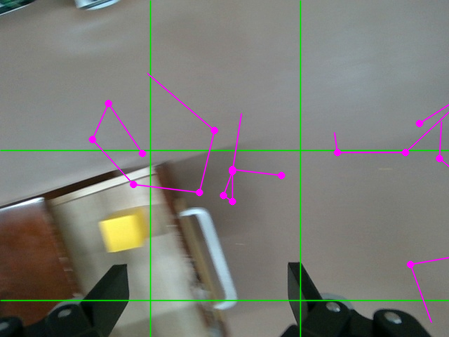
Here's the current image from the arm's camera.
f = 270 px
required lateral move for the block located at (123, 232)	Left.
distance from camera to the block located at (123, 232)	0.39 m.
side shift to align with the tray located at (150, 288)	0.11 m left.
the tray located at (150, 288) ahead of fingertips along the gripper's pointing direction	0.26 m.
